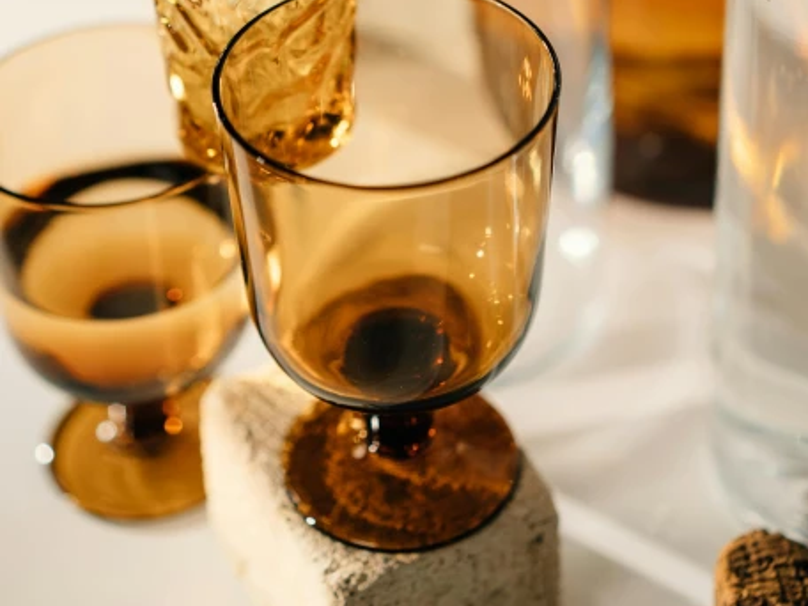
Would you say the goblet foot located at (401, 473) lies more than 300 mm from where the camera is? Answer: Yep.
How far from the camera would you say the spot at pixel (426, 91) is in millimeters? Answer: 562 mm.
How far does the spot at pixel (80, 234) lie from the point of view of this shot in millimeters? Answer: 576 mm.
